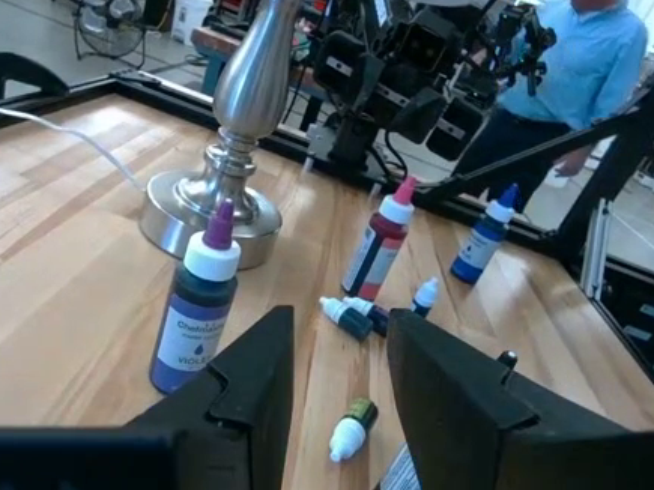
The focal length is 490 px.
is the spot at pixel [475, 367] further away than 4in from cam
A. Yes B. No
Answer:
B. No
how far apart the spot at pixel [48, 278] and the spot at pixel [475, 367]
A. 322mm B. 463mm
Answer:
A. 322mm
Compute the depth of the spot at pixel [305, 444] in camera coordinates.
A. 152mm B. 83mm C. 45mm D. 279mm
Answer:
D. 279mm
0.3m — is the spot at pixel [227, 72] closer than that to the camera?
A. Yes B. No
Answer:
B. No
